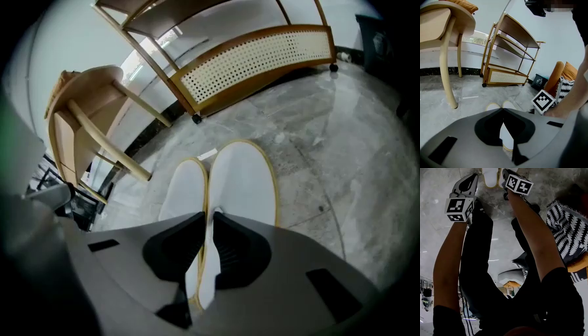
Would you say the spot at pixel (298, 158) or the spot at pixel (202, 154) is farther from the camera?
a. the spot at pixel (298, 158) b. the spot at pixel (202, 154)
b
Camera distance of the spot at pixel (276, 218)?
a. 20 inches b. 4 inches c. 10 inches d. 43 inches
b
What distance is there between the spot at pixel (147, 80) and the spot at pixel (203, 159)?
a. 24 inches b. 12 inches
a
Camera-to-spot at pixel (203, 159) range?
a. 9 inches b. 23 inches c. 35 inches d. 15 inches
a
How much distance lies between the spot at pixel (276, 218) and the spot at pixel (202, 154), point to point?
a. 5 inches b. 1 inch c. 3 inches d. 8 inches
d
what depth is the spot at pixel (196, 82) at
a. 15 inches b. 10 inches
b
